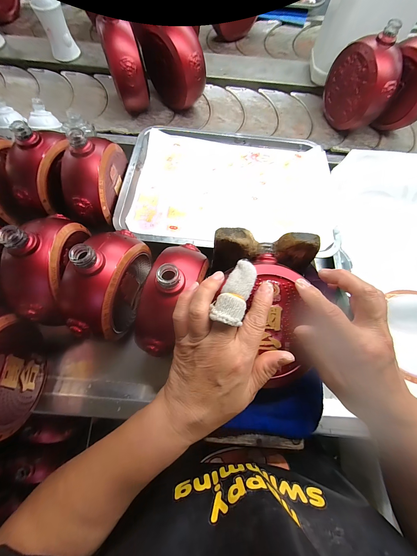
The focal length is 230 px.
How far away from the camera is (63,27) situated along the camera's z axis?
0.496 m

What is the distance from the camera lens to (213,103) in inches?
20.54

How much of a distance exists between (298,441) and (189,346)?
18.6cm

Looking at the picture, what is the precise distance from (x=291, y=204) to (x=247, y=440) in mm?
352

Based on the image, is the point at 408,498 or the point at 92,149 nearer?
the point at 408,498

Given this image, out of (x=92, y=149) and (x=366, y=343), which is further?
(x=92, y=149)

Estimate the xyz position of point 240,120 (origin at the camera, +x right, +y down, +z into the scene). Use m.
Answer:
(0.070, -0.349, 0.508)

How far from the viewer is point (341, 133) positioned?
1.652 feet

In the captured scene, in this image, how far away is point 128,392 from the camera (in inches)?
12.54

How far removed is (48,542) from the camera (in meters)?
0.197

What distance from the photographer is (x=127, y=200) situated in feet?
1.206

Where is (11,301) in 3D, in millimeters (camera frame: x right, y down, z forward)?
(-215, 25, 251)

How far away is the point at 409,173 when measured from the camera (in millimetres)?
449

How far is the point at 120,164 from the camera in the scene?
0.363 m

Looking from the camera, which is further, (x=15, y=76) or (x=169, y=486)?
(x=15, y=76)

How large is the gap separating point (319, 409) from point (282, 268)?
7.03 inches

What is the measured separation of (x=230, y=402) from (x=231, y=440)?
0.340 feet

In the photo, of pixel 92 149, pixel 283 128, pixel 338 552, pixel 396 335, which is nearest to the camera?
pixel 338 552

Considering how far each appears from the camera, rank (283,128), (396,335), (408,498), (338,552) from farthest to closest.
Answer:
(283,128) → (396,335) → (408,498) → (338,552)

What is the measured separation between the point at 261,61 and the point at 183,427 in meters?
0.765

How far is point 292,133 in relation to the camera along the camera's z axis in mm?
493

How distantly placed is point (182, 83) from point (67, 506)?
2.031 feet

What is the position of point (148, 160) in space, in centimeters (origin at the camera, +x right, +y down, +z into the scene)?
(-10.7, -21.2, 41.2)
